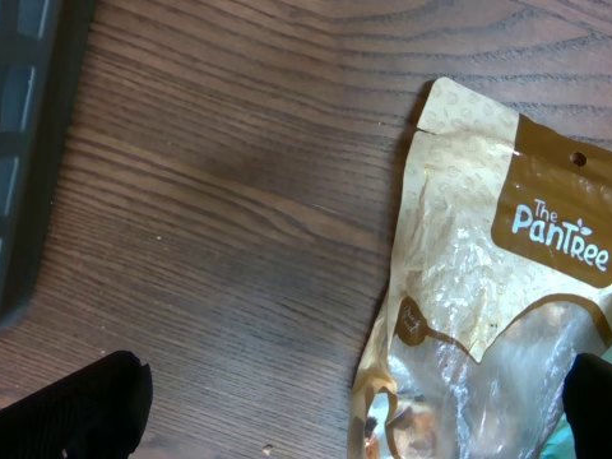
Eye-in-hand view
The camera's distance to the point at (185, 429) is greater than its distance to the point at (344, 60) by 5.8 cm.
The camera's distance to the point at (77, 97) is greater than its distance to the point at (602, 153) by 3.5 cm.
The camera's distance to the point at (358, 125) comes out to 20.3 cm.
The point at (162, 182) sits 22.3 cm from the camera.
